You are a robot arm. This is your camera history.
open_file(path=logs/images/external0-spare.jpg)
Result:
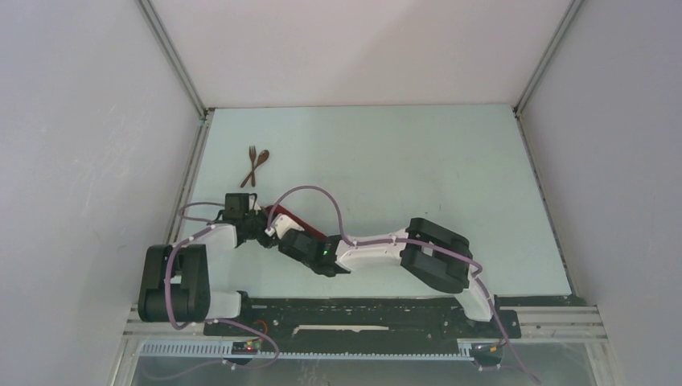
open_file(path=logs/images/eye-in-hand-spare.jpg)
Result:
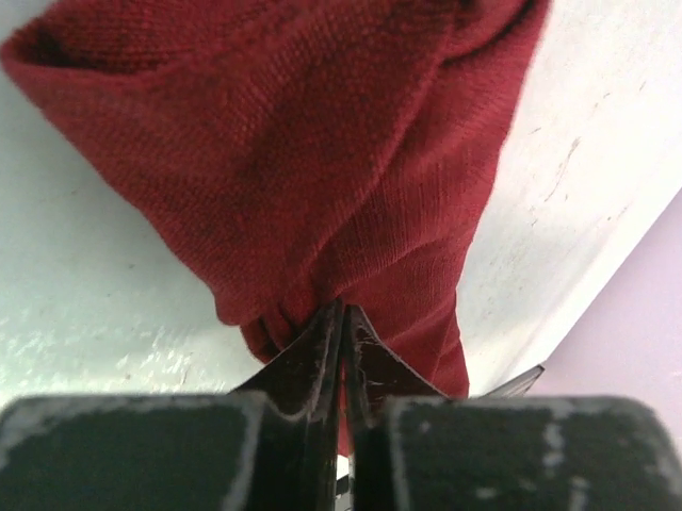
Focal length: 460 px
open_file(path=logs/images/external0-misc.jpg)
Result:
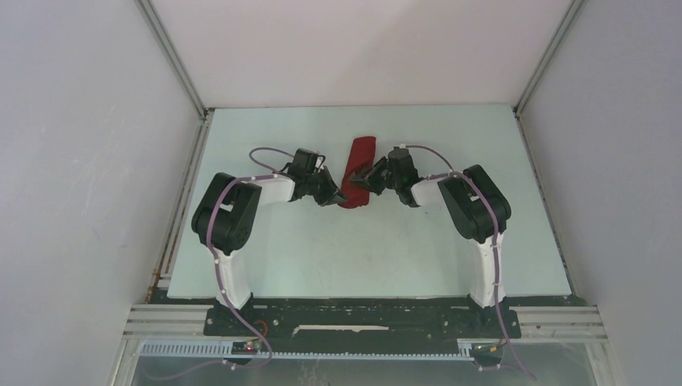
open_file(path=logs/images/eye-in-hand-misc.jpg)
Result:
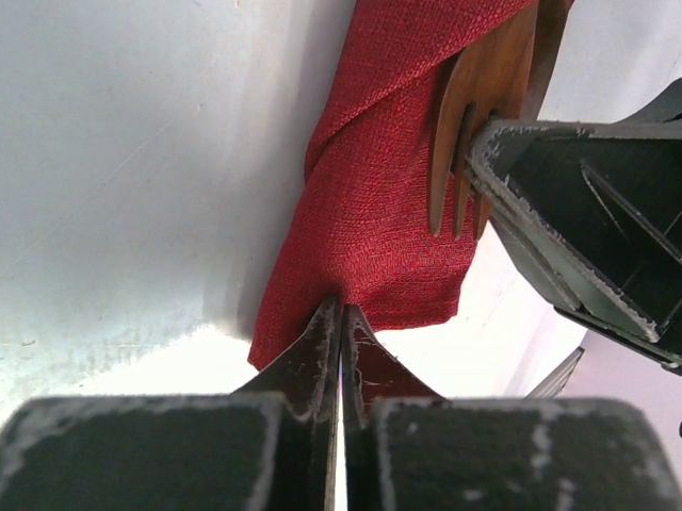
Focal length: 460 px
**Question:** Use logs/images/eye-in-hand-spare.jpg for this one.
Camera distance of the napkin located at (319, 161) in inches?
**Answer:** 4.0 inches

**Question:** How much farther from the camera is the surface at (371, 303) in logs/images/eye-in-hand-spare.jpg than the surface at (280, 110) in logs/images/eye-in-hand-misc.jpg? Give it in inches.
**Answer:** 1.8 inches

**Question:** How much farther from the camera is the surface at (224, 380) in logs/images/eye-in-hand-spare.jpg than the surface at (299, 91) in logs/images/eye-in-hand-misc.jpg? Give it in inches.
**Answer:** 1.5 inches

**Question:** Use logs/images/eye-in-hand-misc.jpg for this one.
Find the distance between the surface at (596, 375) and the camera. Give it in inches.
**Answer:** 29.1 inches

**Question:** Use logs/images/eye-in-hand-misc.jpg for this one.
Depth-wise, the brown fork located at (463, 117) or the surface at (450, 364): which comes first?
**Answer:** the brown fork located at (463, 117)

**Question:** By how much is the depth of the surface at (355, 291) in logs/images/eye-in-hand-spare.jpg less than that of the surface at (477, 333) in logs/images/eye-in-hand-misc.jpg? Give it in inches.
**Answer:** 6.4 inches

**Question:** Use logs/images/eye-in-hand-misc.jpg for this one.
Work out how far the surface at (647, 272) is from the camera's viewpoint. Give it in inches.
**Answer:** 5.5 inches

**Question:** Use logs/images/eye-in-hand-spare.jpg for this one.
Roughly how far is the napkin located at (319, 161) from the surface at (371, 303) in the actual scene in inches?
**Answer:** 2.8 inches

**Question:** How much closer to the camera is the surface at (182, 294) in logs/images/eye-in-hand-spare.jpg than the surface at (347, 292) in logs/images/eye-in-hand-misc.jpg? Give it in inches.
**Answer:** 1.0 inches

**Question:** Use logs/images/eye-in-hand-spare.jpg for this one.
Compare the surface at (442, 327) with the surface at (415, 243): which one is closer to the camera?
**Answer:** the surface at (415, 243)

